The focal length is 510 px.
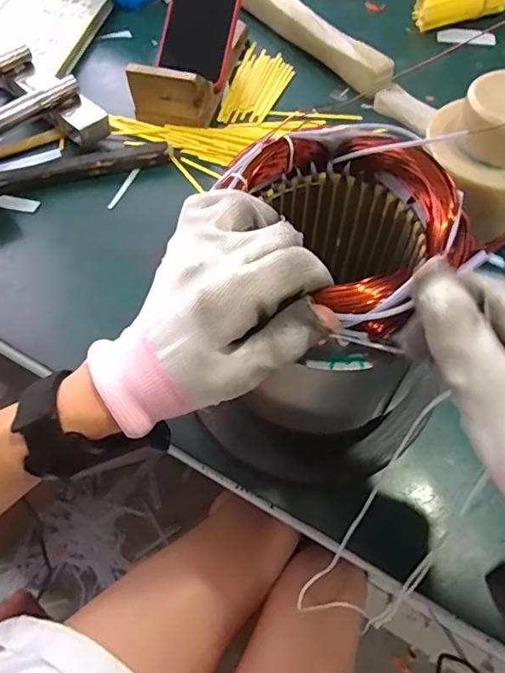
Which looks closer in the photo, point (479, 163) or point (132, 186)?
point (479, 163)

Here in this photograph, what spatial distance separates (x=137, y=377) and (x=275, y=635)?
398 mm

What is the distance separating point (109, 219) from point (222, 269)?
0.31 m

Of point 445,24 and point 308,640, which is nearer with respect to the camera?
point 308,640

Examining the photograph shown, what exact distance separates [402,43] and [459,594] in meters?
0.61

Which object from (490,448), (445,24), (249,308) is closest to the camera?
(490,448)

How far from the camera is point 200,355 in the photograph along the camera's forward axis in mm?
236

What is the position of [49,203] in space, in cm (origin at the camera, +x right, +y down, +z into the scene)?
(-21.1, -13.8, 51.3)

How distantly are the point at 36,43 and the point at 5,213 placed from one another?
0.26 metres

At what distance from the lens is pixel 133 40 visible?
0.66 m

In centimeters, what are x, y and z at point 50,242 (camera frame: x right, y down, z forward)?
(-19.7, -9.2, 48.6)

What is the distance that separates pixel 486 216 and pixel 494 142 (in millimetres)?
57

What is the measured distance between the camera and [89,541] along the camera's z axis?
101.6 cm

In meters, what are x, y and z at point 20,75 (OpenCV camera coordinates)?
(-0.266, -0.299, 0.560)

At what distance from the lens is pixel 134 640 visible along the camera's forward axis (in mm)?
486

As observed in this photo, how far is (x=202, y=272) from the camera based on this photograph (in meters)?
0.23

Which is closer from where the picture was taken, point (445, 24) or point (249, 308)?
point (249, 308)

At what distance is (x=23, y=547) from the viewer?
0.98 m

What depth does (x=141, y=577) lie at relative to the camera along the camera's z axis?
528mm

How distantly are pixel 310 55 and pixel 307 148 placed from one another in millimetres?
372

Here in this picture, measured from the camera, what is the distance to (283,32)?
0.61m

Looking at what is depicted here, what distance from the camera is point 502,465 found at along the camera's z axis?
0.19 metres

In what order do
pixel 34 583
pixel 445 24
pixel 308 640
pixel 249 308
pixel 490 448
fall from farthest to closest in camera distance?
1. pixel 34 583
2. pixel 445 24
3. pixel 308 640
4. pixel 249 308
5. pixel 490 448
